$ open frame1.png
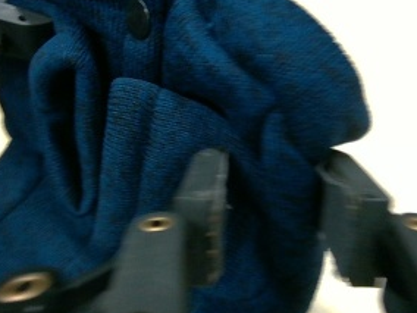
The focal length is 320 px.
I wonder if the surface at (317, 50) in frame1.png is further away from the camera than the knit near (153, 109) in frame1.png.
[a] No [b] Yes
[a]
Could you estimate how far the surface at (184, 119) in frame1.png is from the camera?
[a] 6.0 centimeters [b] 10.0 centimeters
[b]
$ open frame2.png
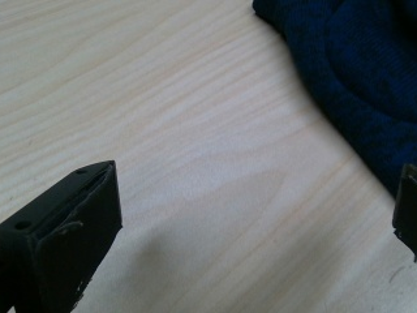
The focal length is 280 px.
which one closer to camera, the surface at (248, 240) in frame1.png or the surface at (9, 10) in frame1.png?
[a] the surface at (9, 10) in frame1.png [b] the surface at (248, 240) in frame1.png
[b]
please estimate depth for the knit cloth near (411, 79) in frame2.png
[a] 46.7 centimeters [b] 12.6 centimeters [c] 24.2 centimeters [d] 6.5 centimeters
[b]
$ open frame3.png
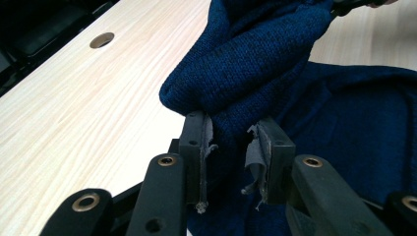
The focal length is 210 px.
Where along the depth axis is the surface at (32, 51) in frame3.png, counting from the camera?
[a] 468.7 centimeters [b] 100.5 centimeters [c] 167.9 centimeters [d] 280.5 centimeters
[b]
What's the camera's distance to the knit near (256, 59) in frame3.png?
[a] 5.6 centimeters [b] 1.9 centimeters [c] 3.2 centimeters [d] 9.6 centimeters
[d]
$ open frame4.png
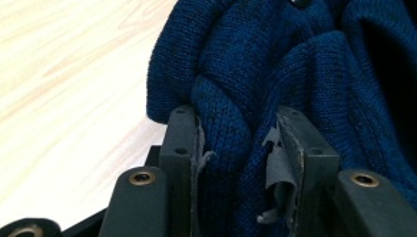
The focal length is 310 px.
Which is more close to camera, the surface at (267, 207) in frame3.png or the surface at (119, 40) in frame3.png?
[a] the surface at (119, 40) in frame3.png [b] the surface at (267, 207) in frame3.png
[b]
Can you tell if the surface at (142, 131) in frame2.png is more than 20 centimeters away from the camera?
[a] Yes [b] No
[b]
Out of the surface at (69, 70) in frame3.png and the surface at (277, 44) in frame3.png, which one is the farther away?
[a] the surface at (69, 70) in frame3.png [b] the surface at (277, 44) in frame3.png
[a]
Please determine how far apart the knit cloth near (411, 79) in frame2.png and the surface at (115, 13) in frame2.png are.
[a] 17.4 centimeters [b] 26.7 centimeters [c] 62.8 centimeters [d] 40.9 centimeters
[a]
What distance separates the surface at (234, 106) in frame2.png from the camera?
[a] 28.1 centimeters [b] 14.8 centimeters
[b]
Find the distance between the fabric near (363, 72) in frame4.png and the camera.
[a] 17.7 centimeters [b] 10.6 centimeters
[b]
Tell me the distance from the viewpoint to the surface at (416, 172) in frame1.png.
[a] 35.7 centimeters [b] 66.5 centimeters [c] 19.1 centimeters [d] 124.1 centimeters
[c]
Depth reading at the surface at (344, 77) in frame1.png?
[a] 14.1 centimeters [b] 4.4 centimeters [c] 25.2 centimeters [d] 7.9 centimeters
[d]
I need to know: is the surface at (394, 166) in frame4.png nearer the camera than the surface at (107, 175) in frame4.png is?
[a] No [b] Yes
[b]
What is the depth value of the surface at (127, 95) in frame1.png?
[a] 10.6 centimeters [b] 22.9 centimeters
[a]
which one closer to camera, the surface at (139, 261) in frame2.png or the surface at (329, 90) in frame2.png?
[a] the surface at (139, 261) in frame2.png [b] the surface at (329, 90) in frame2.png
[a]
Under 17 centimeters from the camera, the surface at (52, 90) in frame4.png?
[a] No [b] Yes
[a]
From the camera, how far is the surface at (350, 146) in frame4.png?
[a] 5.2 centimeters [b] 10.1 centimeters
[b]
